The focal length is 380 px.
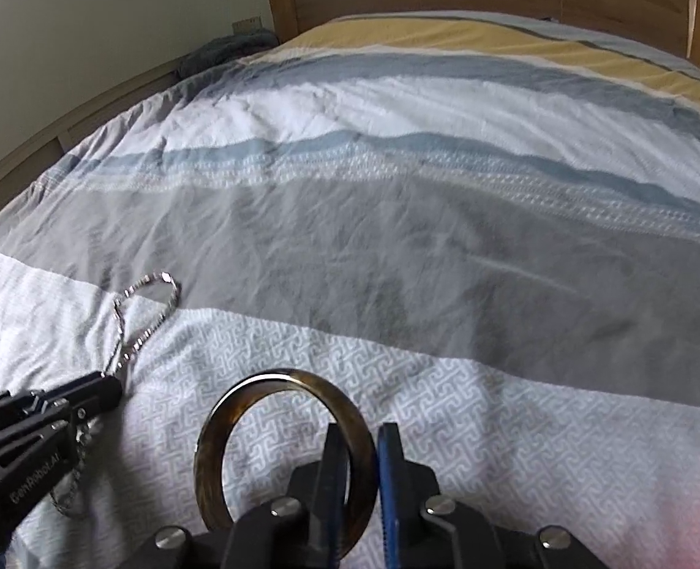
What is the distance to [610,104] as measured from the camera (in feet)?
1.645

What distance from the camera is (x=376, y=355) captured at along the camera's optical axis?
17.2cm

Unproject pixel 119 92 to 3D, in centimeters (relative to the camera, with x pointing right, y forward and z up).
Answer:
(-97.0, 122.7, 85.2)

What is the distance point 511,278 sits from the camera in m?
0.195

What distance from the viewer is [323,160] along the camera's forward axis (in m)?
0.344

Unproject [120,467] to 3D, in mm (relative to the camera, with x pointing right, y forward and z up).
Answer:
(-113, 142, -84)

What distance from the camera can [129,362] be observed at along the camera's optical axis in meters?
0.192

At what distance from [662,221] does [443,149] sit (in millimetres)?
208

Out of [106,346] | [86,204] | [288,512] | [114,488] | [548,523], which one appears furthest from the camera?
[86,204]

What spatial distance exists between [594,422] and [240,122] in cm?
56.0

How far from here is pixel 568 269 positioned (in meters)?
0.198

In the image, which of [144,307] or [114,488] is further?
[144,307]

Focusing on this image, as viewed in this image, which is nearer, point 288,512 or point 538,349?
point 288,512

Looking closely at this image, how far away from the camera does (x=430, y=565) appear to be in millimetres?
54

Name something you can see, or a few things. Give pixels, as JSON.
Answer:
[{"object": "brown marbled bangle", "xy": [212, 444]}, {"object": "necklace", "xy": [147, 290]}]

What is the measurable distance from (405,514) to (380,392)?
91 millimetres

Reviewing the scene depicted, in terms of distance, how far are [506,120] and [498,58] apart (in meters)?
0.552

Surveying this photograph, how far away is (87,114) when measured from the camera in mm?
1124
